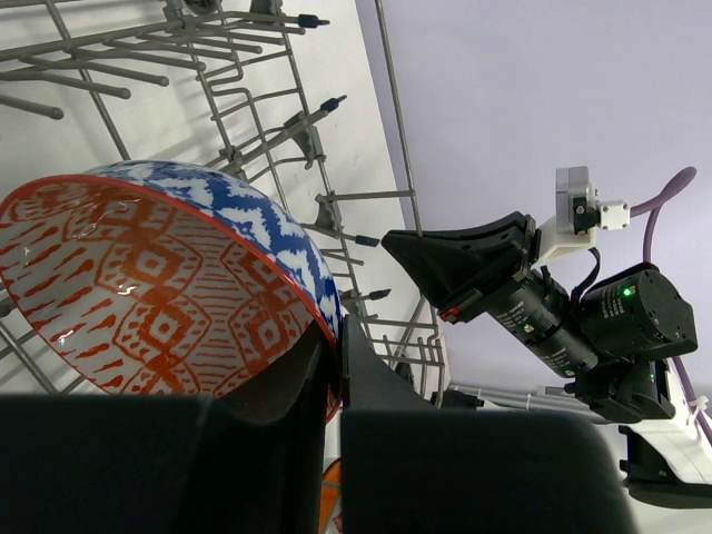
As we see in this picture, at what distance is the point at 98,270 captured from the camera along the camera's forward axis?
0.528 feet

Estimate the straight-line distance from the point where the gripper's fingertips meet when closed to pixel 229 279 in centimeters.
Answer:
4.9

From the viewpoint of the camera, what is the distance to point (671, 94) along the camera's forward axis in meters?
0.572

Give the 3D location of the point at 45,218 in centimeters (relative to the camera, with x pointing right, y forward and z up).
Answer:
(-9.9, 13.8, 1.6)

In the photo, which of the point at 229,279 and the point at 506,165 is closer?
the point at 229,279

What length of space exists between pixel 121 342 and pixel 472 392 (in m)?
0.992

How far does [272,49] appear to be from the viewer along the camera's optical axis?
17.14 inches

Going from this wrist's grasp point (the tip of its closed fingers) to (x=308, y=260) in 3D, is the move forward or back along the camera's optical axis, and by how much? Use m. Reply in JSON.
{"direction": "back", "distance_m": 0.030}

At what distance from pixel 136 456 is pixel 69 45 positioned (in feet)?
0.981

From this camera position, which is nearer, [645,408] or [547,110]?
[645,408]

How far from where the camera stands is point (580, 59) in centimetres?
58.8

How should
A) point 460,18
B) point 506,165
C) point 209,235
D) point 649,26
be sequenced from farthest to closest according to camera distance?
point 506,165, point 460,18, point 649,26, point 209,235

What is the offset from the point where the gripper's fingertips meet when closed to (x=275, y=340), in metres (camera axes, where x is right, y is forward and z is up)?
(-0.025, 0.022, -0.010)

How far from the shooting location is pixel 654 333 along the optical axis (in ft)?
1.014

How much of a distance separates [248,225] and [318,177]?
0.430 metres

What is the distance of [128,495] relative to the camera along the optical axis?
0.094ft

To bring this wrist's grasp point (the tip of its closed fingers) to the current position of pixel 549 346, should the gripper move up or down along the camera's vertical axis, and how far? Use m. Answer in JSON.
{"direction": "down", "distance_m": 0.047}

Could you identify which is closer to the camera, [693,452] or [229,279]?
[229,279]

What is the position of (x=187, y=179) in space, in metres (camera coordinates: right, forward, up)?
(-0.042, 0.110, 0.023)

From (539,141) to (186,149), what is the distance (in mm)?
540

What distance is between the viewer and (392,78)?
0.328m

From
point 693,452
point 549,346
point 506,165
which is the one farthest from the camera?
point 506,165

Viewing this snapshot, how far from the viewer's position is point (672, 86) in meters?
0.566

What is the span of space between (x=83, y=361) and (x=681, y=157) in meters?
0.744

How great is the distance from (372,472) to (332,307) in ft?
0.307

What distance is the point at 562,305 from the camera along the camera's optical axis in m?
0.357

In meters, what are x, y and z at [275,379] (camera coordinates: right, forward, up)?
(-0.016, 0.087, -0.022)
